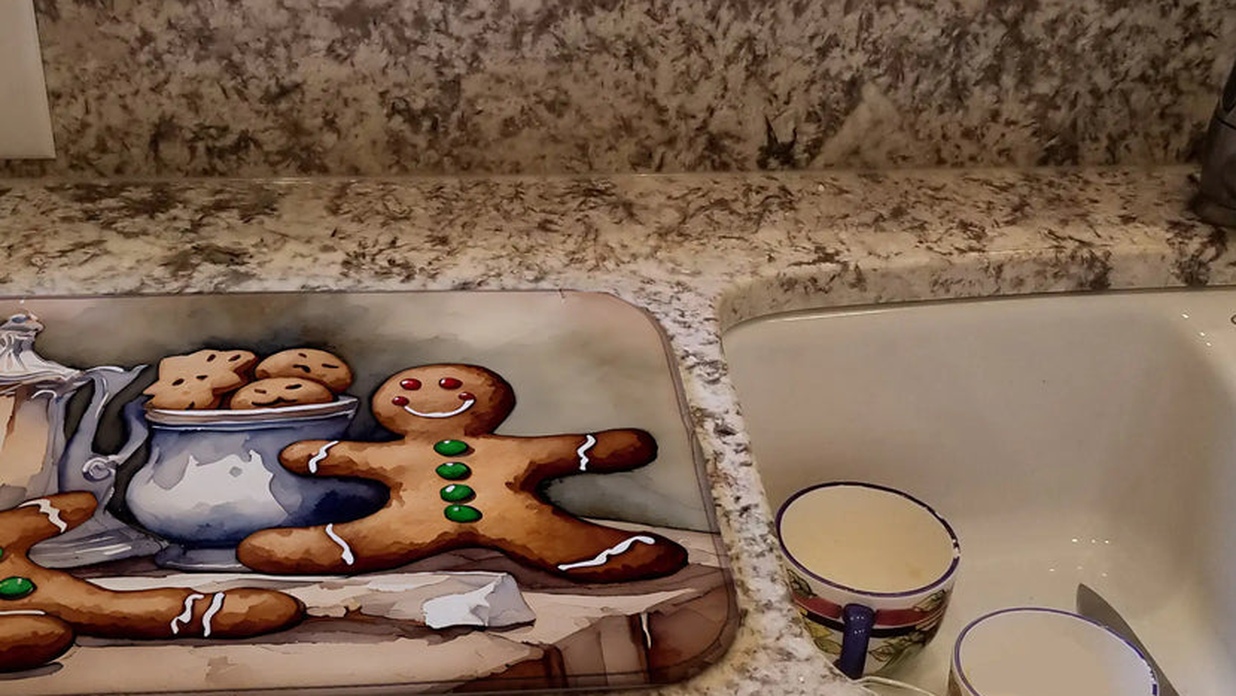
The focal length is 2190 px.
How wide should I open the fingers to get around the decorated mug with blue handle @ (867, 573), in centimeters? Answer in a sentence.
The true width of the decorated mug with blue handle @ (867, 573) is 9.0 centimeters.
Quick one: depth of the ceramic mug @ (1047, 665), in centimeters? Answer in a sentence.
Measured from the camera, the ceramic mug @ (1047, 665) is 109.3 centimeters away.
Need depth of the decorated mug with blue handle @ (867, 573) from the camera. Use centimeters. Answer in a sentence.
The decorated mug with blue handle @ (867, 573) has a depth from the camera of 113.6 centimeters.
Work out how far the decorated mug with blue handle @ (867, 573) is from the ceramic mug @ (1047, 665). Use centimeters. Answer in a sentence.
Taking depth into account, the decorated mug with blue handle @ (867, 573) and the ceramic mug @ (1047, 665) are 10.1 centimeters apart.
